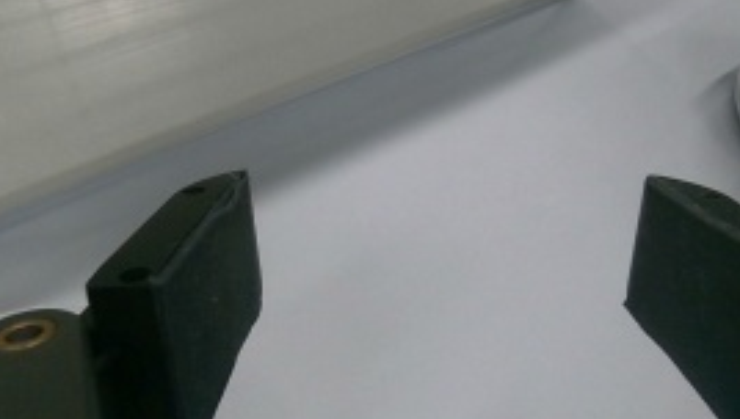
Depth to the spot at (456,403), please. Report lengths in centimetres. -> 23.0 cm from the camera.
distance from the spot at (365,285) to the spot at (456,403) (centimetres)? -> It comes to 6.2 cm.
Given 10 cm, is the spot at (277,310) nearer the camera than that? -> No
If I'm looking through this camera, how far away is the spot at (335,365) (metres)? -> Its depth is about 0.234 m.
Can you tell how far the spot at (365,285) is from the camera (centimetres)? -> Depth: 25.6 cm.
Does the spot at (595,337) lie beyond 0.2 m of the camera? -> Yes
